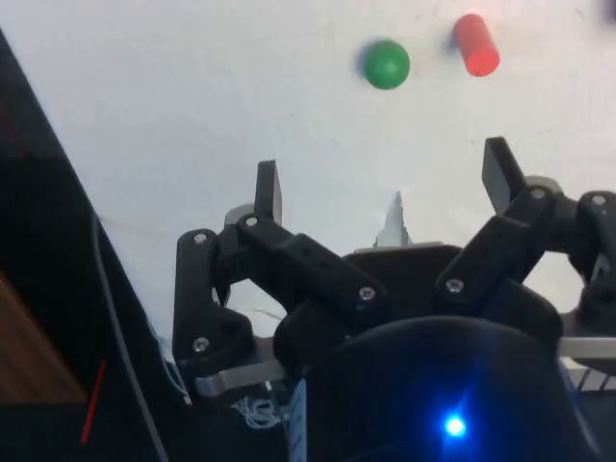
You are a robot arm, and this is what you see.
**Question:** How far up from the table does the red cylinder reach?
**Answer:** The red cylinder stands 61 millimeters high.

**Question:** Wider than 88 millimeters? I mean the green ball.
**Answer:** No.

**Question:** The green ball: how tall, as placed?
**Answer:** The green ball rises 40 millimeters from the table.

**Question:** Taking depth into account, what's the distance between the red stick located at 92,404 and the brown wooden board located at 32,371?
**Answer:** In the real scene, the red stick located at 92,404 and the brown wooden board located at 32,371 are separated by 138 millimeters, point to point.

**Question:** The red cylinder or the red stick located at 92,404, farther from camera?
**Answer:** Between the red cylinder and the red stick located at 92,404, the object deeper in the scene is the red stick.

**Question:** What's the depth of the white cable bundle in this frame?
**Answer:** Along the camera's viewing axis, the white cable bundle is 1040 millimeters out.

